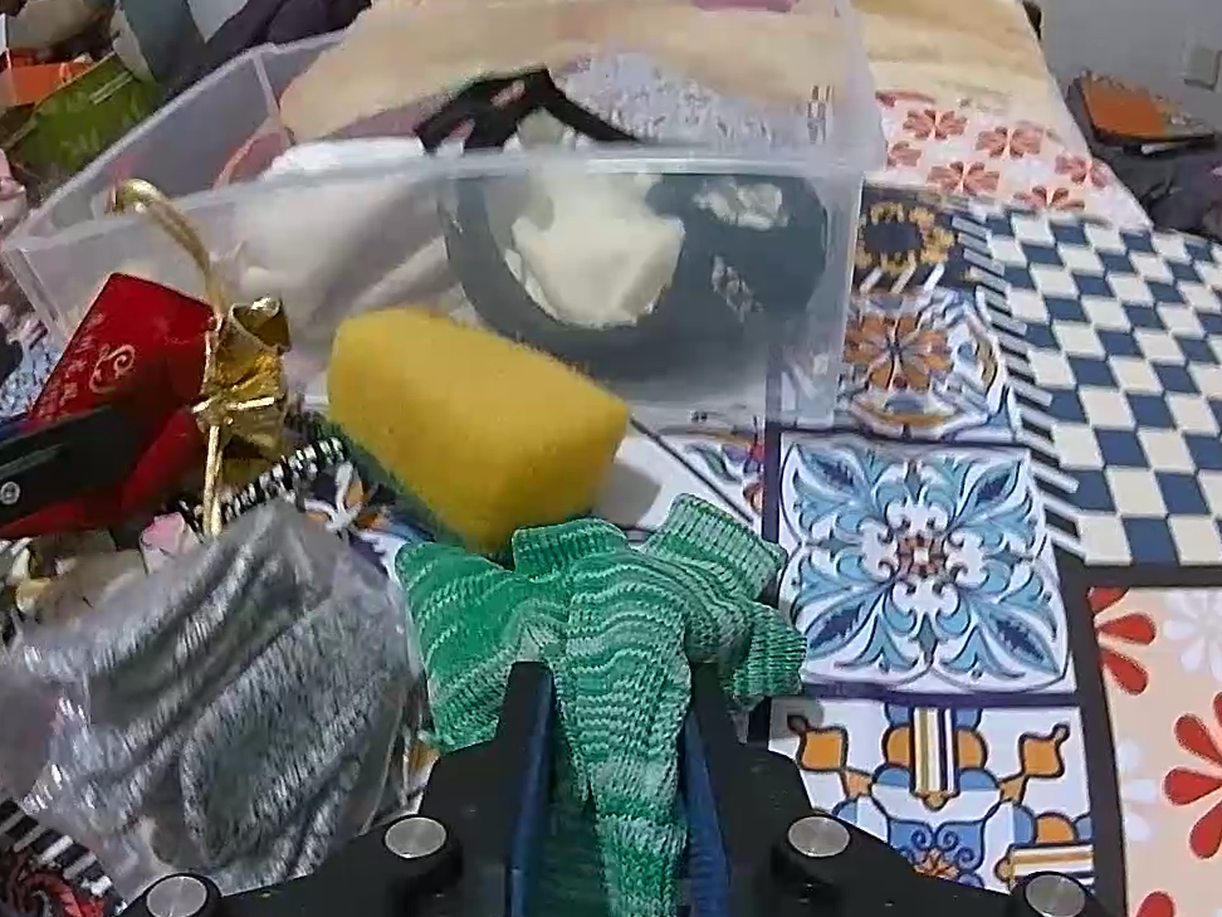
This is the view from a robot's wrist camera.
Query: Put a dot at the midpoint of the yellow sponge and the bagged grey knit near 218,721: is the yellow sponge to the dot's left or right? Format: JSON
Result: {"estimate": "right"}
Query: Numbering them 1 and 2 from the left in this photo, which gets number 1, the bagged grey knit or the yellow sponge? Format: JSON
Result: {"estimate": "the bagged grey knit"}
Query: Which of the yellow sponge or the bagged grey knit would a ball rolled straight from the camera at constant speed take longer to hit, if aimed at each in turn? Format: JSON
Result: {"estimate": "the yellow sponge"}
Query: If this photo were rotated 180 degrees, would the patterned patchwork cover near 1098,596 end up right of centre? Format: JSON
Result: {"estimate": "no"}
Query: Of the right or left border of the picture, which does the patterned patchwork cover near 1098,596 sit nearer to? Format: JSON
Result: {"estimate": "right"}
